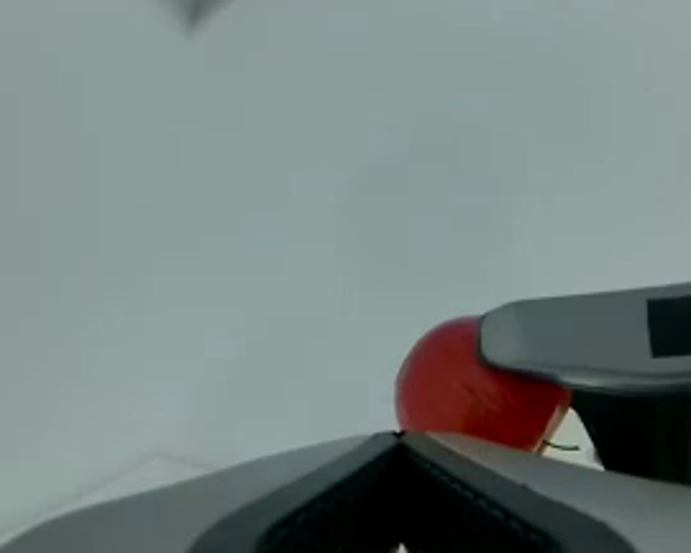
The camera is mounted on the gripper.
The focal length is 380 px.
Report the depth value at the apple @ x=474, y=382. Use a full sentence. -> The estimated depth of the apple @ x=474, y=382 from the camera is 12.4 cm.
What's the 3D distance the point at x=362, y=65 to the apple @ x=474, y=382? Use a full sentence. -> The point at x=362, y=65 and the apple @ x=474, y=382 are 59.6 cm apart.
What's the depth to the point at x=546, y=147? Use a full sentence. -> Along the camera's viewing axis, the point at x=546, y=147 is 50.0 cm out.
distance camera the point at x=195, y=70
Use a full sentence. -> The picture puts the point at x=195, y=70 at a depth of 66.1 cm.
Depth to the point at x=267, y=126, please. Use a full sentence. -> In this image, the depth of the point at x=267, y=126 is roughly 61.5 cm.
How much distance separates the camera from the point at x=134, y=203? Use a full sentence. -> The estimated depth of the point at x=134, y=203 from the camera is 61.1 cm.
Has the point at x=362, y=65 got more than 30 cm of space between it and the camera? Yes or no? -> Yes
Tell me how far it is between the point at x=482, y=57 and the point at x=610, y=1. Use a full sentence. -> Measured in 3D, the distance from the point at x=482, y=57 to the point at x=610, y=1 is 26.6 cm.
